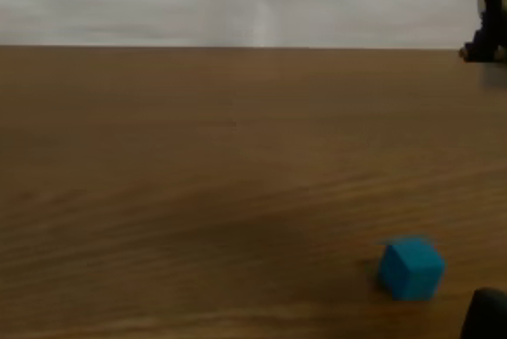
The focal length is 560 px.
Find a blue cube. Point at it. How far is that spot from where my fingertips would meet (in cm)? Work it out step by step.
Where the fingertips would meet: at (186, 322), depth ≈ 9.6 cm
Blue cube: at (412, 266), depth ≈ 33.9 cm
Ahead = object depth - fingertip depth = 33.9 - 9.6 = 24.3 cm
Right of the fingertips ≈ 13.7 cm
Down from the fingertips ≈ 5.6 cm
Distance = √(ahead² + right² + down²) = √(24.3² + 13.7² + 5.6²) = 28.5 cm
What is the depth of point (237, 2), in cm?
65.5
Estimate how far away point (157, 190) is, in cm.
42.0
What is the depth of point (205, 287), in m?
0.341
